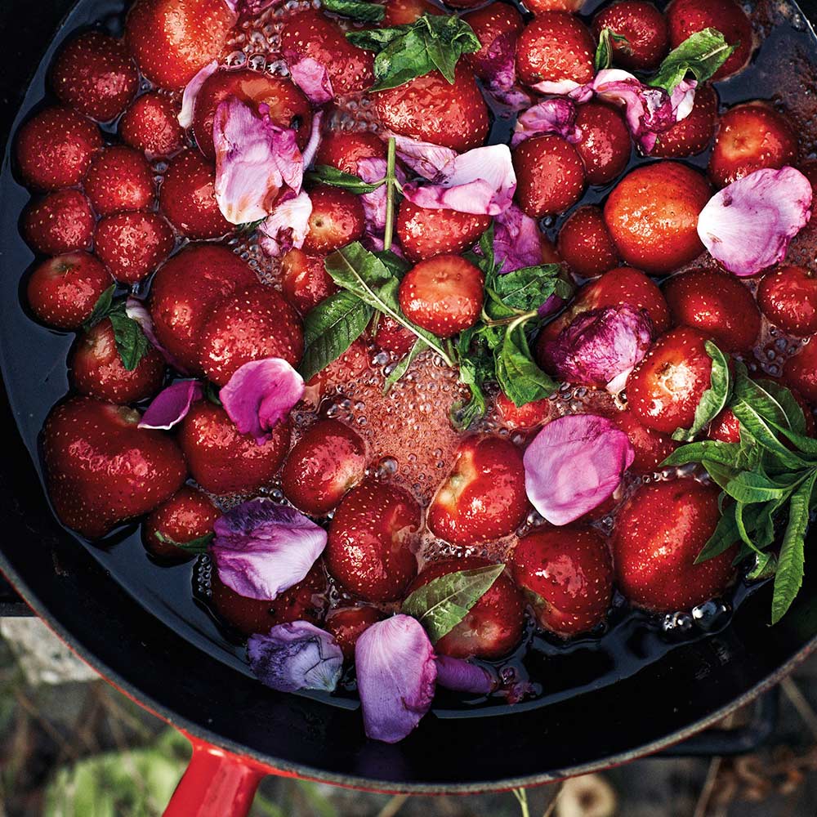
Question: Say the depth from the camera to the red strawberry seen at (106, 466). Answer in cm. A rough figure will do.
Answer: 40 cm

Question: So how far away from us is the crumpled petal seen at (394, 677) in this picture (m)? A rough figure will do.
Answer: 0.40 m

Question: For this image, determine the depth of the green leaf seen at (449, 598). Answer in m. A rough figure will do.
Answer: 0.40 m

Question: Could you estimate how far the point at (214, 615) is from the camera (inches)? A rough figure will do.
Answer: 17 in

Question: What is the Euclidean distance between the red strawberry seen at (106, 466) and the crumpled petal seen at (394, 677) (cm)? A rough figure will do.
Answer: 10 cm

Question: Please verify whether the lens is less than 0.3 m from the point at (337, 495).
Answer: no

